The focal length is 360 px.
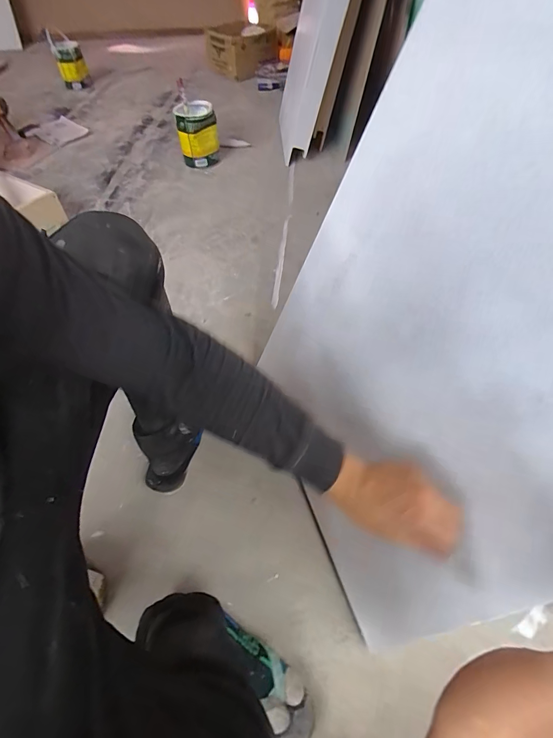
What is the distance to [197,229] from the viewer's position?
1.24 meters

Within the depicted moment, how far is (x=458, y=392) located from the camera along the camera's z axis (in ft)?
1.37

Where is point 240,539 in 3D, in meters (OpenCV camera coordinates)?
(-0.066, 0.316, 0.678)

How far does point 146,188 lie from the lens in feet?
4.59

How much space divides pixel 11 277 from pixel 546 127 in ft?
1.52

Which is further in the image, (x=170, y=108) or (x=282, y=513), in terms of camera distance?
(x=170, y=108)

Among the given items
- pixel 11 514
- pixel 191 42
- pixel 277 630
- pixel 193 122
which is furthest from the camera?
pixel 191 42

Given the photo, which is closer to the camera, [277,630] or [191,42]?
[277,630]

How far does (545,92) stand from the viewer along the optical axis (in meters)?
0.33

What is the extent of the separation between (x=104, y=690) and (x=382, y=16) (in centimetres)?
186.8

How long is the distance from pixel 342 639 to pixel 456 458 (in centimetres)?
37.4

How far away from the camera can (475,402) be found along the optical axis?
402 millimetres

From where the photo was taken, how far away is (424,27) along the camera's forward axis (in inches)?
16.34

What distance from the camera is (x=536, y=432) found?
1.164 ft

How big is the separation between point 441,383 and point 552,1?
13.45 inches

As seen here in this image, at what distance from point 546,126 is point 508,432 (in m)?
0.29

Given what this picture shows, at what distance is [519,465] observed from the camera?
369 mm

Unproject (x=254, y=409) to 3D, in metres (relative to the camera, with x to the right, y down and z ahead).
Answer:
(-0.024, 0.044, 0.398)

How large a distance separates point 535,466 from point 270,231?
1057mm

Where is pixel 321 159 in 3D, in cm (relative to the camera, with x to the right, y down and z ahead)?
(16.9, -79.2, 138.1)

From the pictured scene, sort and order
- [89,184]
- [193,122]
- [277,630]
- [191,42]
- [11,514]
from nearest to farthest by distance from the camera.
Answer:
[11,514], [277,630], [193,122], [89,184], [191,42]

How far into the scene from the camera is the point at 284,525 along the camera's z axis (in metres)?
0.68

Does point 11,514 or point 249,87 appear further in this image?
point 249,87
